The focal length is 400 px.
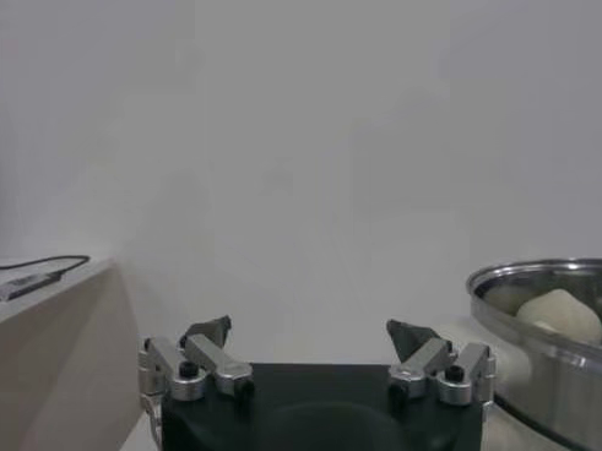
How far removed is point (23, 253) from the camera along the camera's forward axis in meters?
0.660

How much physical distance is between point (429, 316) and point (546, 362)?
1.327ft

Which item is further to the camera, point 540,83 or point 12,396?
point 12,396

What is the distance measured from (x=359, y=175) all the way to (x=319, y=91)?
5.64 inches

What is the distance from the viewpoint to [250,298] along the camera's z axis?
665 mm

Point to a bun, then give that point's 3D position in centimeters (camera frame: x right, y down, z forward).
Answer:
[562,313], at (25.9, 8.7, 40.0)

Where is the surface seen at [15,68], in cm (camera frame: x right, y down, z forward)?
(-44.7, -24.6, 61.8)

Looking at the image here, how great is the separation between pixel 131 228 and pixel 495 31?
63.8 centimetres

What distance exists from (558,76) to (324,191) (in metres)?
0.390

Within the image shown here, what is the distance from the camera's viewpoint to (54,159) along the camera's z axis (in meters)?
0.637

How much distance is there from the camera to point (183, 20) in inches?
23.76

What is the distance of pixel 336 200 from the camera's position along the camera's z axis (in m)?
0.640

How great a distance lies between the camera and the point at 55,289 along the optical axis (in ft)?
1.623

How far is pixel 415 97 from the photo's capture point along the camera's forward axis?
61.5 cm

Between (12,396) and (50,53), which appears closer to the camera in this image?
(50,53)

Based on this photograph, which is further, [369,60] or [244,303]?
[244,303]

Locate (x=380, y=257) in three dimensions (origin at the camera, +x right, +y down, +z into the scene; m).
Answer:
(0.128, 0.052, 0.652)

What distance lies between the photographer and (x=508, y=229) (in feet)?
2.103
